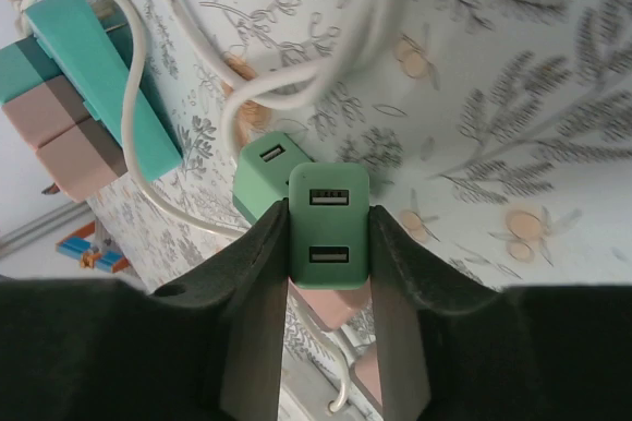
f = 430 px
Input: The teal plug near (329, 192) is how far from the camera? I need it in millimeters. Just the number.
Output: 134
